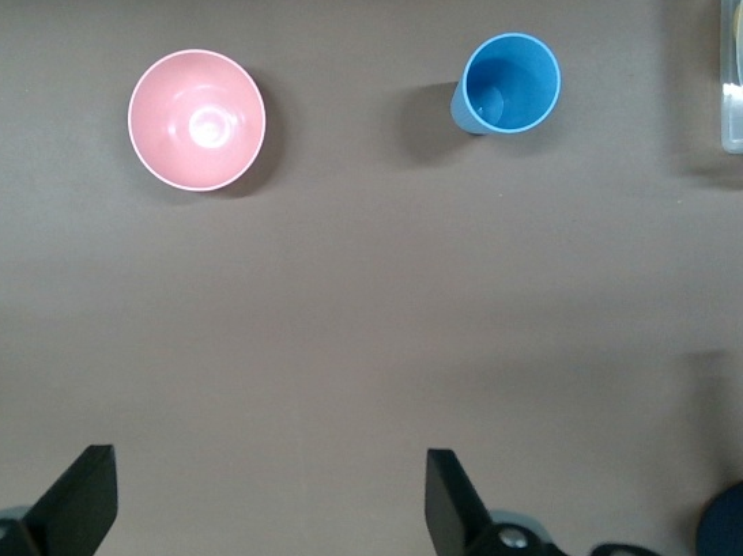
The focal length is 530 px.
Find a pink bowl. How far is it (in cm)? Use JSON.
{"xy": [196, 109], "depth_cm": 54.9}
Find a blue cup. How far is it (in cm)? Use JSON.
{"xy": [508, 89], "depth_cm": 52.6}
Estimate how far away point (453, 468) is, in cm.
13.3
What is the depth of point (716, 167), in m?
0.546
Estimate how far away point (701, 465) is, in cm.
58.3
